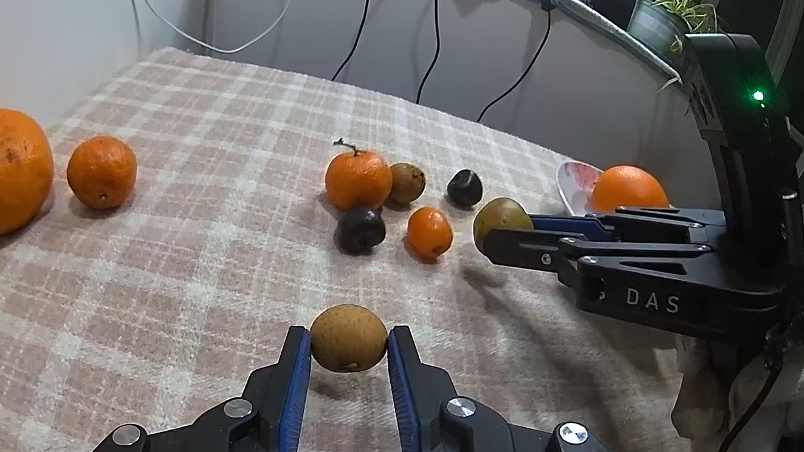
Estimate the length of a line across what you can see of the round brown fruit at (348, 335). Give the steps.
True size: about 2.3 cm
Endpoints: (348, 304), (348, 372)
Size in the image = 372 - 304 = 68 px
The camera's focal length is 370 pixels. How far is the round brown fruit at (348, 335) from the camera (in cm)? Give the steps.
Depth = focal length * true size / size in the image = 370 * 2.3 / 68 = 12.5 cm
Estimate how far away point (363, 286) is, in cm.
17.4
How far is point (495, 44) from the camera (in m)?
0.464
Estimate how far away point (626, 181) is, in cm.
24.0
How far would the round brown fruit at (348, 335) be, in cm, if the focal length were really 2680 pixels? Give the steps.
Depth = focal length * true size / size in the image = 2680 * 2.3 / 68 = 90.6 cm
